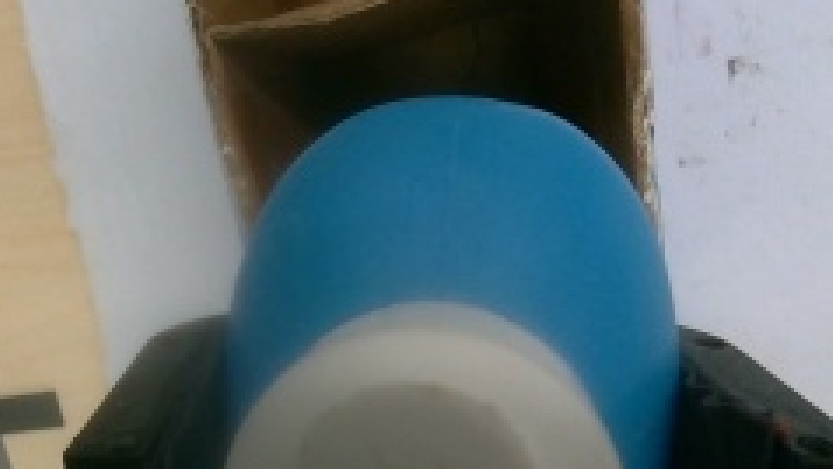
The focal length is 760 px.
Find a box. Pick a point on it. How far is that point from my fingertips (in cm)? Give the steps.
Where the fingertips would meet: at (422, 373), depth ≈ 11.4 cm
Box: at (369, 1), depth ≈ 17.7 cm
Ahead = object depth − fingertip depth = 17.7 − 11.4 = 6.3 cm
Right of the fingertips ≈ -0.7 cm
Down from the fingertips ≈ -8.2 cm
Straight-line distance = √(ahead² + right² + down²) = √(6.3² + (-0.7)² + (-8.2)²) = 10.4 cm
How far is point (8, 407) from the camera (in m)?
0.416
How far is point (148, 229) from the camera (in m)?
0.372
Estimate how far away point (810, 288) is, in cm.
33.3
